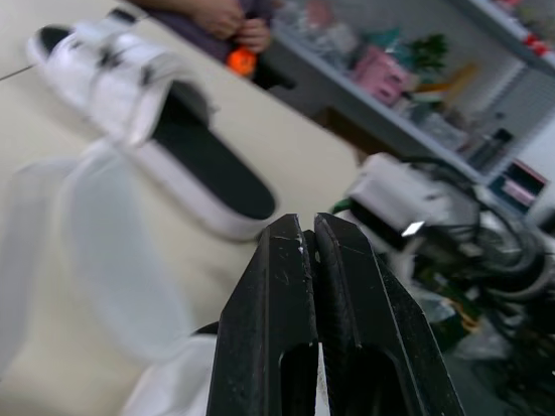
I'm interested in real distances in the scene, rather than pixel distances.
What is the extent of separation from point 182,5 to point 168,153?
25.09 inches

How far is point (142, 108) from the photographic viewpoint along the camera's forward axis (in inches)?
11.83

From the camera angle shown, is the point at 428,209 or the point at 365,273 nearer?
the point at 365,273

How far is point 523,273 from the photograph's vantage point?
325 millimetres

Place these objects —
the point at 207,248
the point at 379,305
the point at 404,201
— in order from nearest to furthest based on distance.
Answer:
the point at 379,305 < the point at 404,201 < the point at 207,248

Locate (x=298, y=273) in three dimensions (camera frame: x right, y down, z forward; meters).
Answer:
(0.004, 0.011, 0.069)

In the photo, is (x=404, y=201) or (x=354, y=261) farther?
(x=404, y=201)

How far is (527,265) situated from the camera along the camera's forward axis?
32.2cm

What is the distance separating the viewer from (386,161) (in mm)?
206

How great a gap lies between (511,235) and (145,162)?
0.284 meters

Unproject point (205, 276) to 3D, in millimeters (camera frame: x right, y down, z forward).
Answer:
(-49, 47, 273)

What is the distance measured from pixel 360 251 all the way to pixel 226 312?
27 mm

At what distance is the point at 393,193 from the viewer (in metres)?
0.201

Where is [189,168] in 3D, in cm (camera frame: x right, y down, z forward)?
(-6.8, -3.1, 30.7)

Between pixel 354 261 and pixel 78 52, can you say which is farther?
pixel 78 52

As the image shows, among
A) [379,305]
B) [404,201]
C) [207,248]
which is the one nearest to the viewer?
[379,305]

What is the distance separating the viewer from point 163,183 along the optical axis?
1.024 ft

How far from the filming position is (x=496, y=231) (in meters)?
0.281

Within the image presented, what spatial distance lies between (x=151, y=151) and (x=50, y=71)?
109 mm

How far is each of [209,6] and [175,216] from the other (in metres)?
0.686

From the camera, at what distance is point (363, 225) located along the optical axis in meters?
0.229

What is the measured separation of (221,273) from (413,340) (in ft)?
0.764

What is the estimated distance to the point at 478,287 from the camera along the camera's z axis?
12.75 inches
